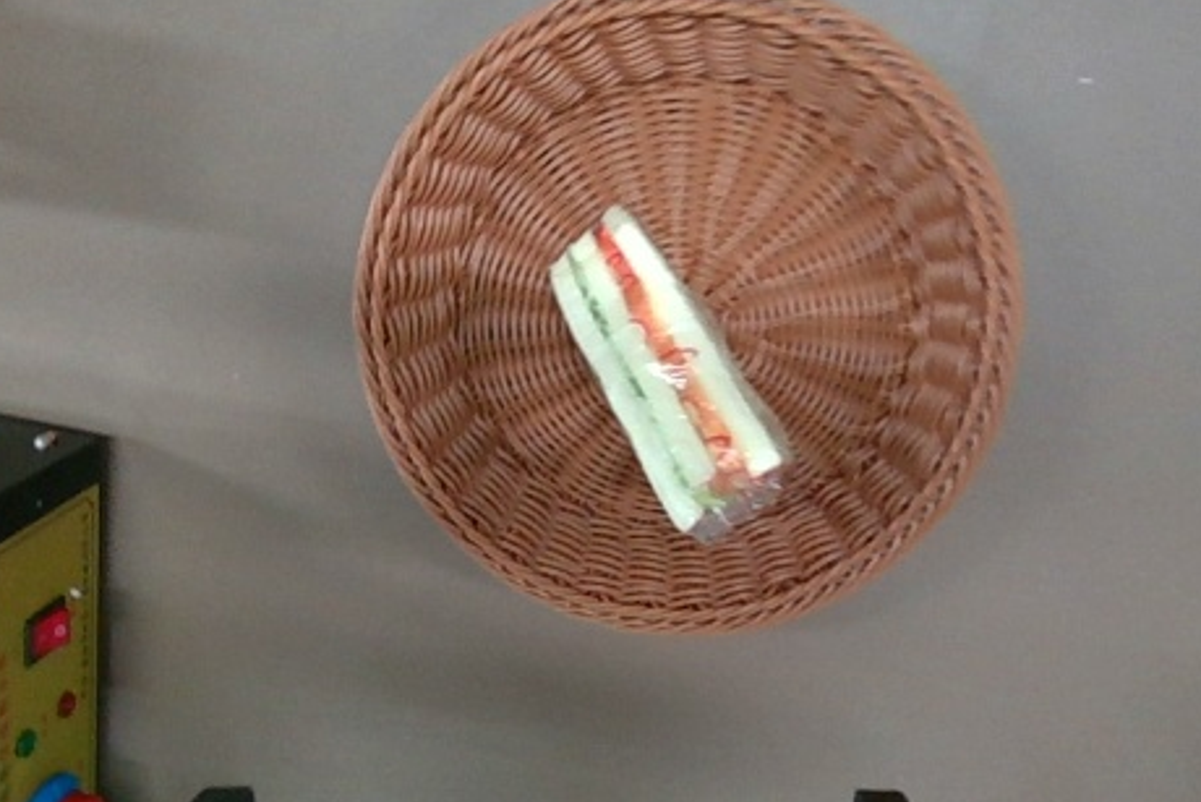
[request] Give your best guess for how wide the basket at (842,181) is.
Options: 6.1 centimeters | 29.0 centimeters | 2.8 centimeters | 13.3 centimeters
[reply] 29.0 centimeters
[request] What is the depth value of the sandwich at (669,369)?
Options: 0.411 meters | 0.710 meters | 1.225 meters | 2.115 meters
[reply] 0.411 meters
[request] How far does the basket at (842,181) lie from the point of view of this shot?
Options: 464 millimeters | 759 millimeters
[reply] 464 millimeters
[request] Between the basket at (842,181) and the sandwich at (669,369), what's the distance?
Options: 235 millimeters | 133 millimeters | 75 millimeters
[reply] 133 millimeters
